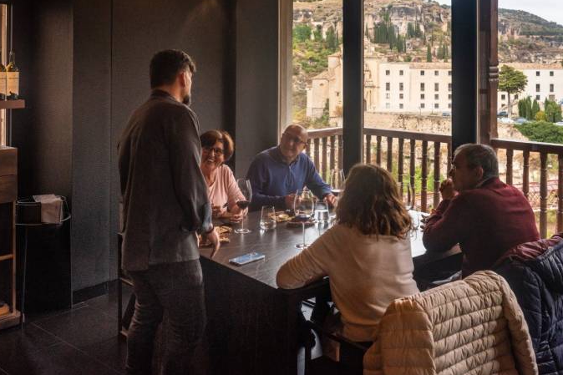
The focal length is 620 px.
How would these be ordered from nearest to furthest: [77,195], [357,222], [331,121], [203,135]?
[357,222] → [203,135] → [77,195] → [331,121]

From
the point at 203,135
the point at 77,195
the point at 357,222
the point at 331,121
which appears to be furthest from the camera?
the point at 331,121

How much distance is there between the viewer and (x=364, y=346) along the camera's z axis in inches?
84.8

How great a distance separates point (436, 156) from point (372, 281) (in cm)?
267

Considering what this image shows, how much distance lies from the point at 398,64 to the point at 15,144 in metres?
2.59

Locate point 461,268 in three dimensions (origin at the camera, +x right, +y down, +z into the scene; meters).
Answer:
(0.84, 0.38, 2.89)

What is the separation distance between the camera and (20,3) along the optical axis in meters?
3.94

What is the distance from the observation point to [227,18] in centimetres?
479

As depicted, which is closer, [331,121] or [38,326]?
[38,326]

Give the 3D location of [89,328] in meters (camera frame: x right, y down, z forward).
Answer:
(-1.10, 0.81, 3.57)

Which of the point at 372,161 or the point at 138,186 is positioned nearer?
the point at 138,186

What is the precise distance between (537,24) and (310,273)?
2286mm

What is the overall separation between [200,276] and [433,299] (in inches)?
39.3

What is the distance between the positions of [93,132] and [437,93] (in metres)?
2.22

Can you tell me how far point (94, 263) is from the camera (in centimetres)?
413

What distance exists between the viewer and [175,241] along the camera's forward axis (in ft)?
7.57

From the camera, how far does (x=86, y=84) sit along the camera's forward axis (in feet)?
12.9

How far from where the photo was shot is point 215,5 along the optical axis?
471 centimetres

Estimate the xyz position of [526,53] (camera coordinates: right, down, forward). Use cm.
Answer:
(143, -79, 359)

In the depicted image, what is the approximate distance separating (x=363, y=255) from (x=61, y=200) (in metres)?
2.35

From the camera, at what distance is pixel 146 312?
244 cm

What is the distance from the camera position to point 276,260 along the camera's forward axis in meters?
2.50

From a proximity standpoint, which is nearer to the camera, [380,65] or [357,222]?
[357,222]
